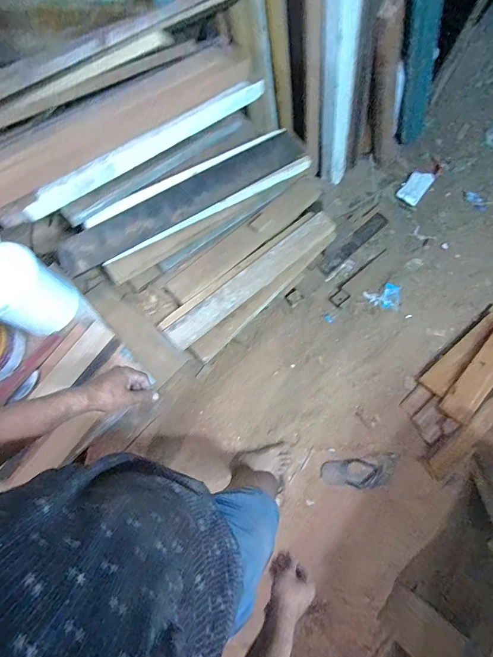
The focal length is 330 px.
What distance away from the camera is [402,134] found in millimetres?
1719

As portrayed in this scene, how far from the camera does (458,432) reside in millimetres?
1280

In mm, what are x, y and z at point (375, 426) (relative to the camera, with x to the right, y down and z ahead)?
(530, 403, 1375)

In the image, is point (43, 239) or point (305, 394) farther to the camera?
point (305, 394)

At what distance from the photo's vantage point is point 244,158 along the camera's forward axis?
99.3 centimetres

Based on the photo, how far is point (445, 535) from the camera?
1187mm

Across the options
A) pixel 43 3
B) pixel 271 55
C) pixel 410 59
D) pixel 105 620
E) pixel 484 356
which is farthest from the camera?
pixel 410 59

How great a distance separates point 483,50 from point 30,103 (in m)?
2.32

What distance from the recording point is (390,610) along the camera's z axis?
1.17 m

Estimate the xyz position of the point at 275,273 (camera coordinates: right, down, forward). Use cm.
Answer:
(10.0, -18.7, 113.7)

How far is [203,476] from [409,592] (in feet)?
2.69

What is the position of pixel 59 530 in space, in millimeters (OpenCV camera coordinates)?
(-151, 163, 269)

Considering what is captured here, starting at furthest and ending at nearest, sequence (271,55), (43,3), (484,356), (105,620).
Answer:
(484,356) → (271,55) → (43,3) → (105,620)

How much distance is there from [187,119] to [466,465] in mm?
1559

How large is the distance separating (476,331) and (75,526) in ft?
5.38

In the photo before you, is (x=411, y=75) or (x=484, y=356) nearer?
(x=484, y=356)

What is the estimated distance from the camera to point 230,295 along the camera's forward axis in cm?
106.9

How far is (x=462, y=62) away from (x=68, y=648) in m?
2.68

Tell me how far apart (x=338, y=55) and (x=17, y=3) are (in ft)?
3.02

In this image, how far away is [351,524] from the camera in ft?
4.33

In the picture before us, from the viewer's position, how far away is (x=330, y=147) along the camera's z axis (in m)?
1.40

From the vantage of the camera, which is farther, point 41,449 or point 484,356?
point 484,356

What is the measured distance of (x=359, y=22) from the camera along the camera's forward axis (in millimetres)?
1073
